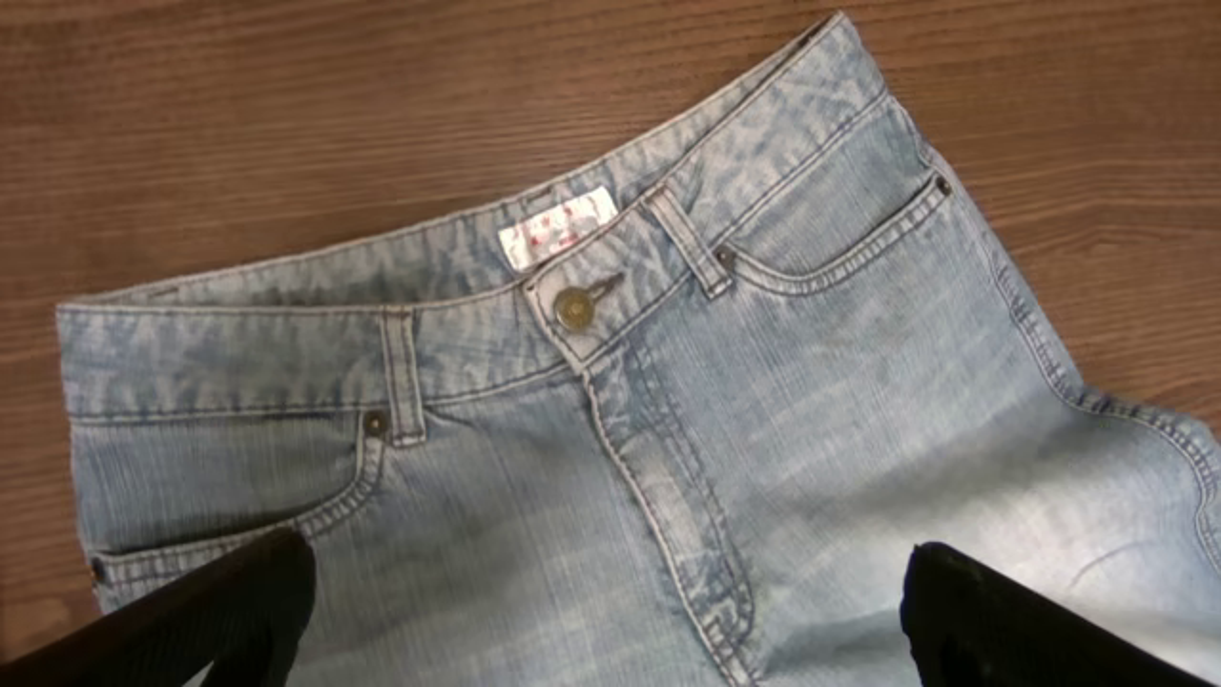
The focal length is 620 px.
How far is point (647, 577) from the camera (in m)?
0.271
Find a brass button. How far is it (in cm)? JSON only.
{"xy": [575, 304], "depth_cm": 26.1}
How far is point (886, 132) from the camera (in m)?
0.293
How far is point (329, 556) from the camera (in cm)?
24.5
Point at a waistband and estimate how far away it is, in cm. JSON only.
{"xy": [395, 321], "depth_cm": 24.9}
